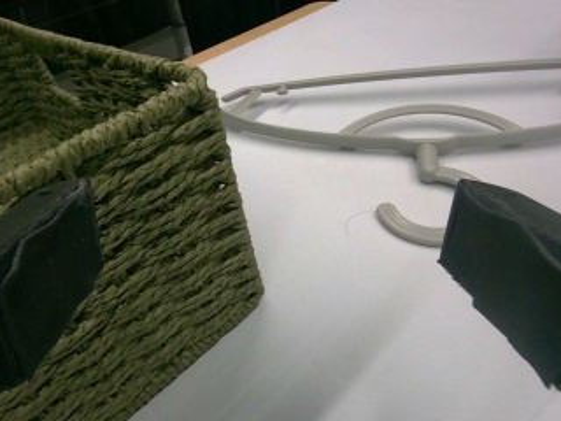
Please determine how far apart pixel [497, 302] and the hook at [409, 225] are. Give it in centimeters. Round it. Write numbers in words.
fifteen centimetres
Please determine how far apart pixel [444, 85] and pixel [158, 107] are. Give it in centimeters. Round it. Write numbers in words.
thirty-two centimetres
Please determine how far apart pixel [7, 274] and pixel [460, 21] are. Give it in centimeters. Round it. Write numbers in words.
fifty-five centimetres
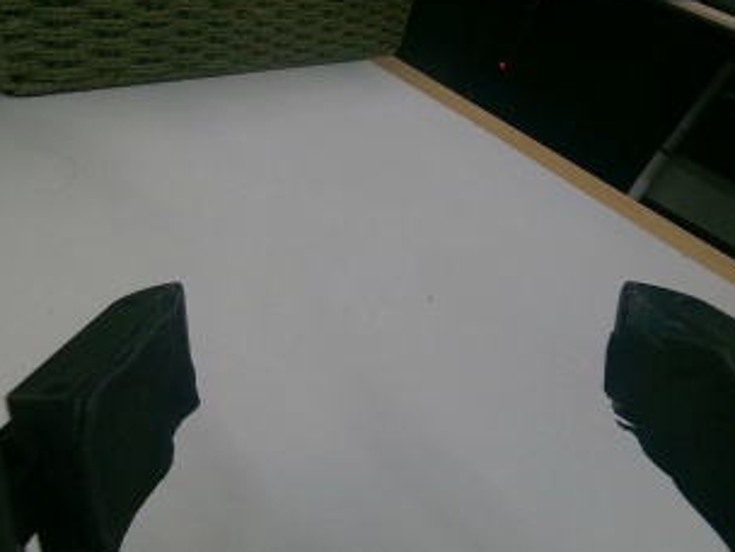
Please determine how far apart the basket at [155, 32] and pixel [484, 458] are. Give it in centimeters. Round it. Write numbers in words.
thirty-three centimetres
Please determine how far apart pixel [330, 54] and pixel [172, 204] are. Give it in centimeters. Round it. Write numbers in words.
twenty-six centimetres
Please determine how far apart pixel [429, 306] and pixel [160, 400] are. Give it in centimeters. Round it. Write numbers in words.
twenty centimetres
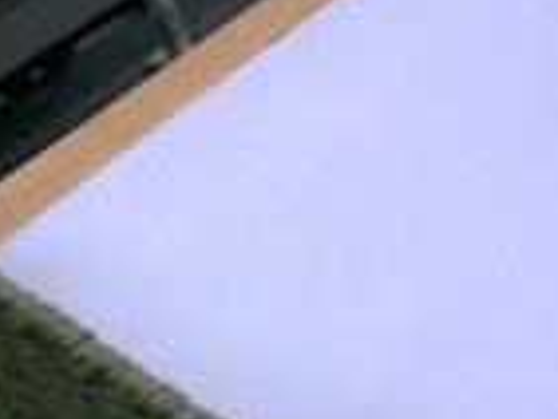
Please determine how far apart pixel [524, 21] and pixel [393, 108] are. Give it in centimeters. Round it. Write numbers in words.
ten centimetres
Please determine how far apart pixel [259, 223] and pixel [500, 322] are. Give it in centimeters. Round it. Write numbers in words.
thirteen centimetres
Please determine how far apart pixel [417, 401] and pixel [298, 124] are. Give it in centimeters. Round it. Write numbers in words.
twenty centimetres
